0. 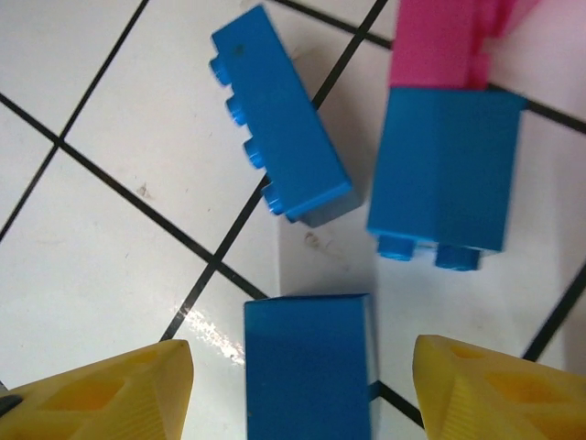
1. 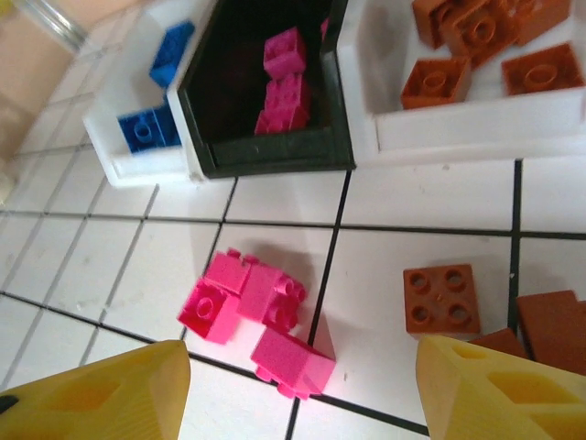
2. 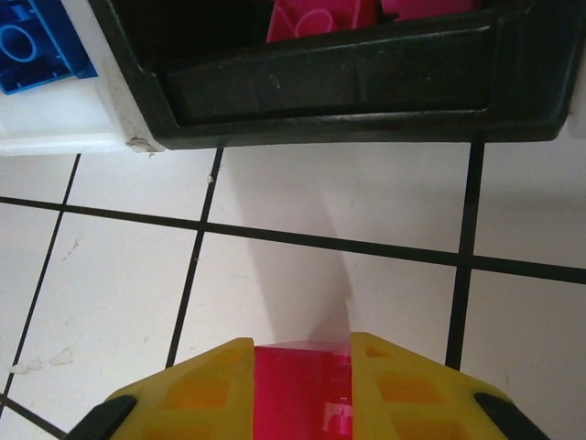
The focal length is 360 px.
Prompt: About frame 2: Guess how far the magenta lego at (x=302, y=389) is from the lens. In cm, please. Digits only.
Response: 9.7

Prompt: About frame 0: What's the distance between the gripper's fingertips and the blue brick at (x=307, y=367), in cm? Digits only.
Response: 0.4

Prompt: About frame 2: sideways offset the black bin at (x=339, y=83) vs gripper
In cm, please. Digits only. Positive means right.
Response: 1.0

